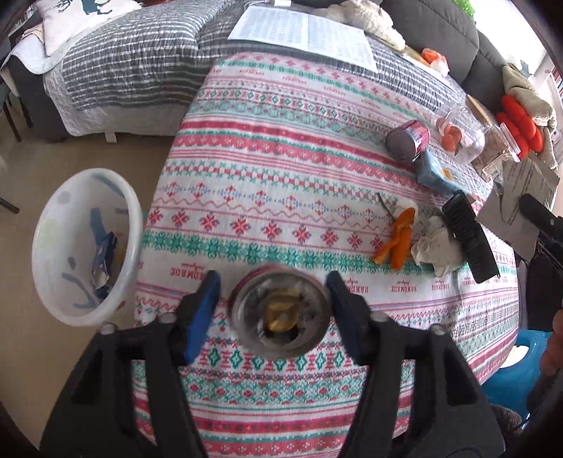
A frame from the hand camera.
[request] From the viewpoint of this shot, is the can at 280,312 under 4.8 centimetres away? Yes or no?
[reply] No
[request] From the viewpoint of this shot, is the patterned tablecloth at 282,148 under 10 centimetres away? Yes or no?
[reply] No
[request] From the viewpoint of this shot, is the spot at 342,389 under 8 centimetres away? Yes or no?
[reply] No
